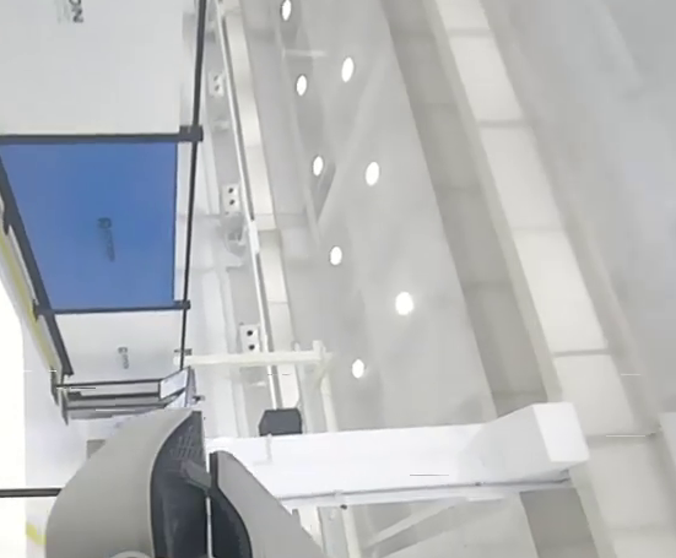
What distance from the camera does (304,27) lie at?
21.982ft

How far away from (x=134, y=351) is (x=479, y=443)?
2.341 metres

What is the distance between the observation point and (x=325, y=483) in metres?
3.819

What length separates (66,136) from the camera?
2.284 metres

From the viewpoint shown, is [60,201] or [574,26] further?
[574,26]

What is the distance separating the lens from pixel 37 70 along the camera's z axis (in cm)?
207.7

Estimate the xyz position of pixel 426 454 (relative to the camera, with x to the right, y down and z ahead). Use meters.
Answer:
(0.610, 1.156, 3.762)

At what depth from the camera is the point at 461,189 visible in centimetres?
468.1

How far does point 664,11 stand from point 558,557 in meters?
2.952

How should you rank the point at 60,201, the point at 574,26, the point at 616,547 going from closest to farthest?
the point at 60,201, the point at 616,547, the point at 574,26

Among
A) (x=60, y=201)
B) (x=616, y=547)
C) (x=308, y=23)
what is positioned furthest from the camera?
(x=308, y=23)

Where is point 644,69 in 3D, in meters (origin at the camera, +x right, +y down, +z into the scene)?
(1.501, -0.985, 3.677)

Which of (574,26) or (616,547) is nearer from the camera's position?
(616,547)

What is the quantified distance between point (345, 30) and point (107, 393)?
4114 mm

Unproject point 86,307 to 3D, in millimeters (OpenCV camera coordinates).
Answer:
(-1445, 122, 3121)

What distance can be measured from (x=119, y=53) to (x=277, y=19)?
5.353 meters

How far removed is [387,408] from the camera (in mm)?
5003

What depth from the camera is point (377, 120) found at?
553.8 cm

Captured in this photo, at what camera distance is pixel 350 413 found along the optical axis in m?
5.461

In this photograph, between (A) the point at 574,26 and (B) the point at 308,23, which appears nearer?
(A) the point at 574,26

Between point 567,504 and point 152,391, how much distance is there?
2899mm

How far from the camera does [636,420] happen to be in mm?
3436

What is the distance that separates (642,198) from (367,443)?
2002mm
